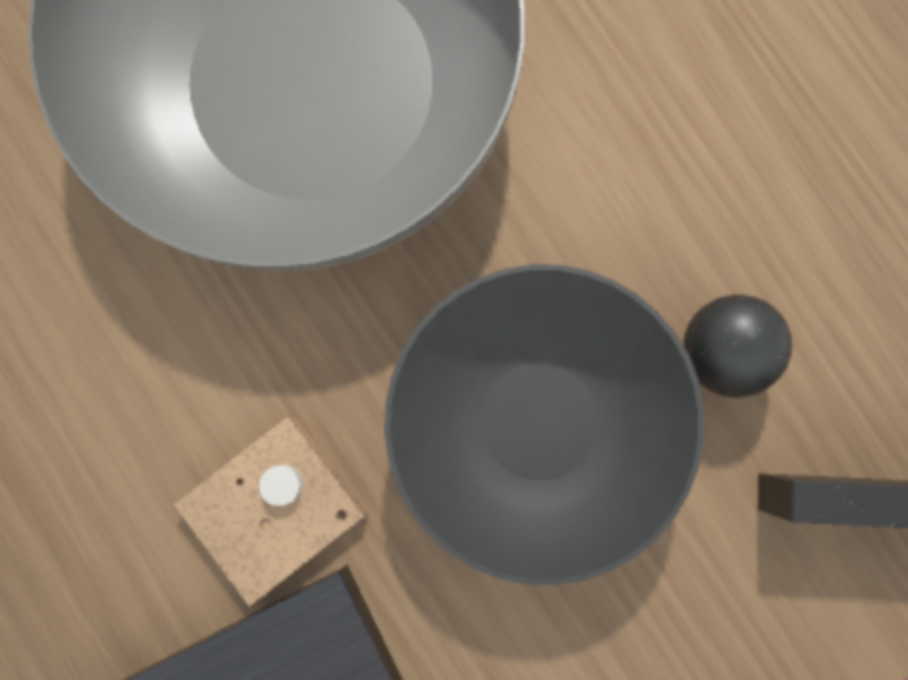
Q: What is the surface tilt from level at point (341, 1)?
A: 0 deg
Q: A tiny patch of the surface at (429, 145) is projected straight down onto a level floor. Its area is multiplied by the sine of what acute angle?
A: 67 deg
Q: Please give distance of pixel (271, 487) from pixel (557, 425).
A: 6 inches
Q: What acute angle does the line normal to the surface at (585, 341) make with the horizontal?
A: 49 deg
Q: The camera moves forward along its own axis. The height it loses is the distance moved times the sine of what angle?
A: 82 deg
